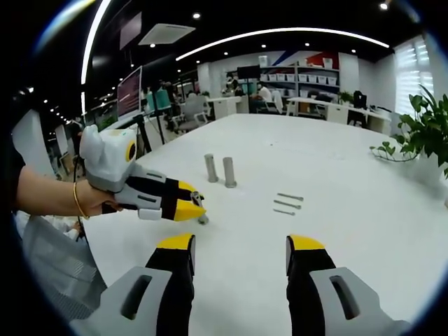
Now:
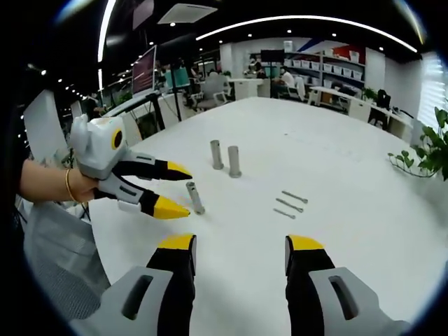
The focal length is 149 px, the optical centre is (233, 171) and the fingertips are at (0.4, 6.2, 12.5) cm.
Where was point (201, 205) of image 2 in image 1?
[205, 215]
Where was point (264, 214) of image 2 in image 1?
[263, 217]
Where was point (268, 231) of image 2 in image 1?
[268, 233]
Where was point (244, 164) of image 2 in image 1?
[238, 175]
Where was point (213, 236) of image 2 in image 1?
[216, 243]
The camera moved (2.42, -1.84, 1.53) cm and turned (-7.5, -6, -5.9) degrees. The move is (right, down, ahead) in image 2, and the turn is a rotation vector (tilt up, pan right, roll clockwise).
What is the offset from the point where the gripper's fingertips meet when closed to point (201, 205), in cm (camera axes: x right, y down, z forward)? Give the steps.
In image 1: (205, 215)
Lens distortion: small
Without the rotation = (205, 215) rotated by (7.5, 6, 5.9) degrees = (218, 192)
Parallax in x = 218 - 201 = 17 px
Pixels from centre = 218 - 233 = -15 px
Depth = (focal length · move right - pixels from centre · move ahead) / parallax = (149 · 2.42 - (-15) · 1.53) / 17 = (360.58 - (-22.95)) / 17 = 383.53 / 17 = 22.6 cm
Right of the camera ≈ -4.9 cm
Down from the camera ≈ 5.4 cm
From the fingertips = (right, down, depth) - fingertips = (-4.9, 5.4, 22.6) - (0.4, 6.2, 12.5) = (-5.3, -0.8, 10.1) cm
If I closed now, would that point be between the fingertips? no
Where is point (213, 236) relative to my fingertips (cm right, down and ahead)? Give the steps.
In image 1: (216, 243)
Lens distortion: too large to triangulate
Estimated depth ≈ 20.1 cm
Right of the camera ≈ -2.8 cm
Down from the camera ≈ 9.5 cm
From the fingertips = (right, down, depth) - fingertips = (-2.8, 9.5, 20.1) - (0.4, 6.2, 12.5) = (-3.2, 3.3, 7.6) cm
If I closed now, would that point be between the fingertips? no
